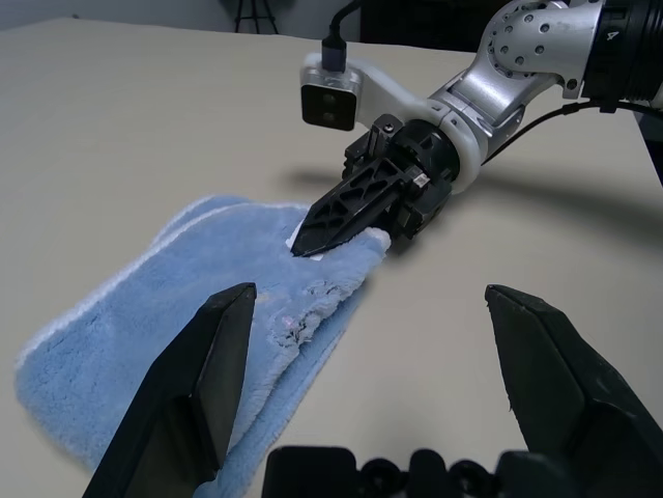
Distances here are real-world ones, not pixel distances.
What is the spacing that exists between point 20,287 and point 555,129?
1.521ft

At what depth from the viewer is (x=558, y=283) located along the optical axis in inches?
9.51

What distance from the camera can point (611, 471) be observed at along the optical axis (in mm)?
68

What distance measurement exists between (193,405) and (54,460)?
0.139m

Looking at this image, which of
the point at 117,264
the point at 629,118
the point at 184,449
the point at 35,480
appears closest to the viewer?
the point at 184,449

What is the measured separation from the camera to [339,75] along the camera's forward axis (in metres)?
0.257

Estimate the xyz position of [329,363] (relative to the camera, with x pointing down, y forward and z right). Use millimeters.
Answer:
(54, 202, -1)

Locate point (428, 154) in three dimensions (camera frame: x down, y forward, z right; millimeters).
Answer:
(-57, 232, 55)

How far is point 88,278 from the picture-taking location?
0.247 meters

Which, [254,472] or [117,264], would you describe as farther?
[117,264]

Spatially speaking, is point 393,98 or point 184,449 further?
point 393,98

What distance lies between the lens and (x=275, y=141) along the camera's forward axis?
1.269 ft

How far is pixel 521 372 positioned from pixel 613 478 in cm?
2.9

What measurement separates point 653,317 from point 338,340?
173 millimetres

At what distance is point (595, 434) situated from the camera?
72mm

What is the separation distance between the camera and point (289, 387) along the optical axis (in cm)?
19.3

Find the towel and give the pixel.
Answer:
(188, 301)

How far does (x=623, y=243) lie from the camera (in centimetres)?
26.9
